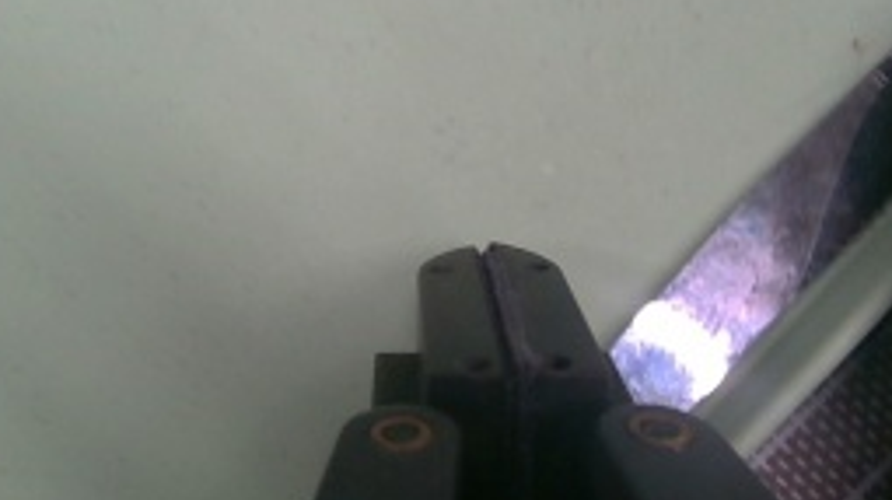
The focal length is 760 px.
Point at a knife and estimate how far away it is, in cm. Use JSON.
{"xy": [816, 201], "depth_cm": 11.2}
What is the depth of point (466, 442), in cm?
7.7
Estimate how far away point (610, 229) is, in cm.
11.5
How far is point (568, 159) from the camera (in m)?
0.116
